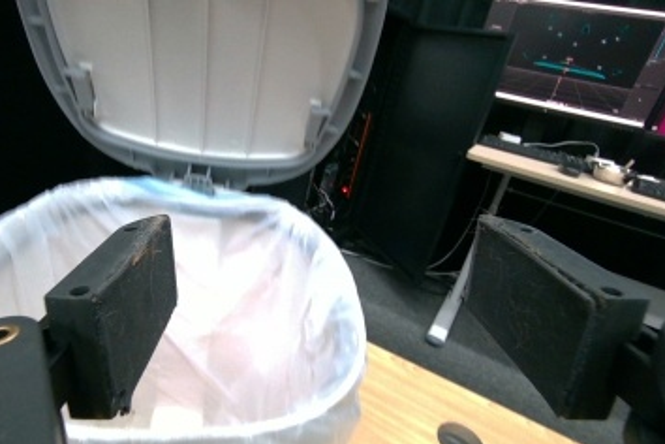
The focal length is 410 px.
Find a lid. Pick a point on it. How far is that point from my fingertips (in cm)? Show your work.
Where the fingertips would meet: at (320, 249), depth ≈ 11.2 cm
Lid: at (205, 87), depth ≈ 25.7 cm
Ahead = object depth − fingertip depth = 25.7 − 11.2 = 14.5 cm
Right of the fingertips ≈ -6.1 cm
Down from the fingertips ≈ -9.3 cm
Straight-line distance = √(ahead² + right² + down²) = √(14.5² + (-6.1)² + (-9.3)²) = 18.3 cm
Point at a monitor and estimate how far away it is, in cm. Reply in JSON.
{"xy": [598, 53], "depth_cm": 135.0}
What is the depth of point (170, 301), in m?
0.10
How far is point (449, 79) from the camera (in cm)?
147.6
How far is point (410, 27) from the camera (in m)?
1.66
